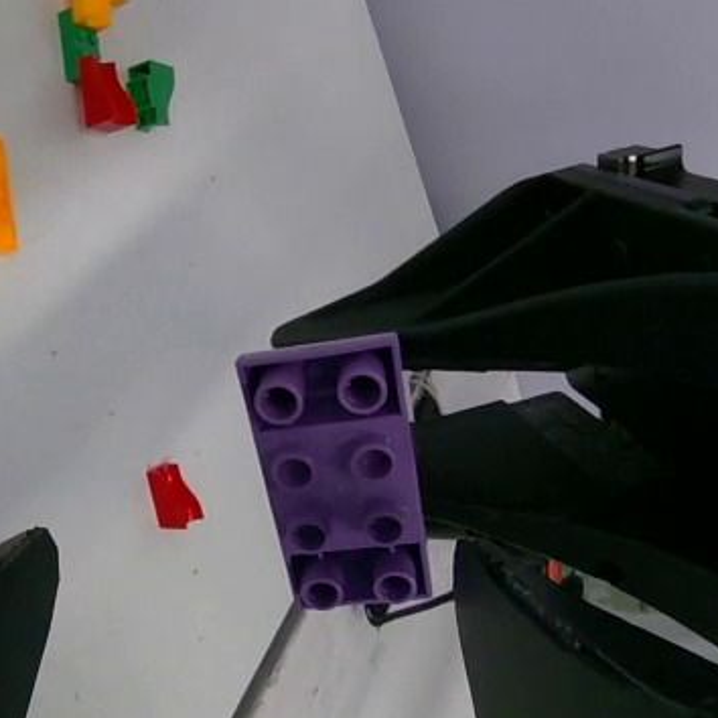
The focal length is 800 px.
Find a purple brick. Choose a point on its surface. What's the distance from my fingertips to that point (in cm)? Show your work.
Where the fingertips would meet: at (251, 547), depth ≈ 14.9 cm
Purple brick: at (323, 402), depth ≈ 15.5 cm
Forward = object depth - fingertip depth = 15.5 - 14.9 = 0.6 cm
Right of the fingertips ≈ 1.4 cm
Down from the fingertips ≈ -2.7 cm
Straight-line distance = √(forward² + right² + down²) = √(0.6² + 1.4² + (-2.7)²) = 3.1 cm
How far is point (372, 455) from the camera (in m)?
0.158
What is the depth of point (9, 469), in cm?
34.5
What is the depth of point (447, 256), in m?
0.191
